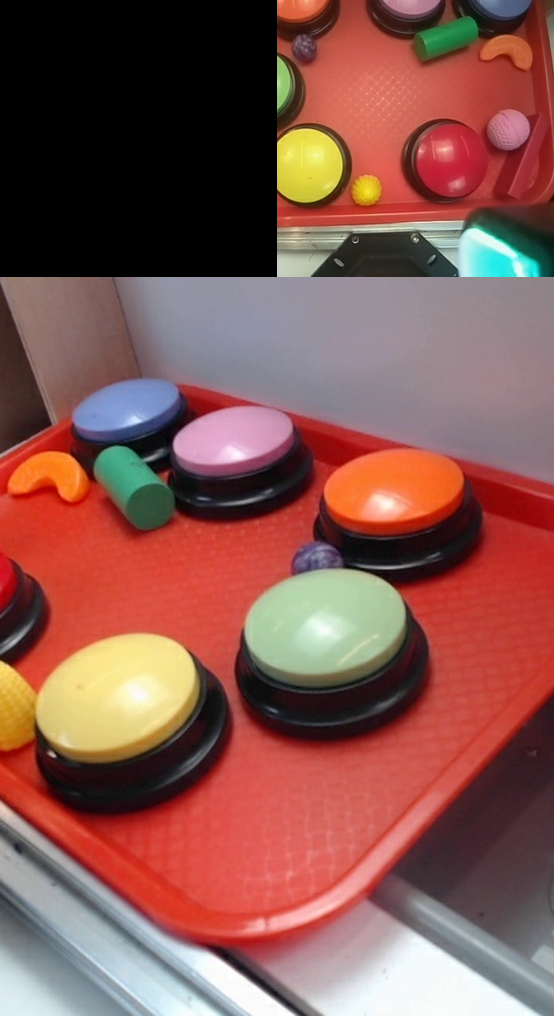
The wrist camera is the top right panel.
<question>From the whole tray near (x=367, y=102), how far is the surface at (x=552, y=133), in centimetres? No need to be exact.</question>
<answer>20 cm</answer>
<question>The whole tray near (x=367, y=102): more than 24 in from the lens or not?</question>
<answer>no</answer>
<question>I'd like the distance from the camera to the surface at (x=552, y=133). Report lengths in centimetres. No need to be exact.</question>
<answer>31 cm</answer>
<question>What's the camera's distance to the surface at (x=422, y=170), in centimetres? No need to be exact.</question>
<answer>26 cm</answer>
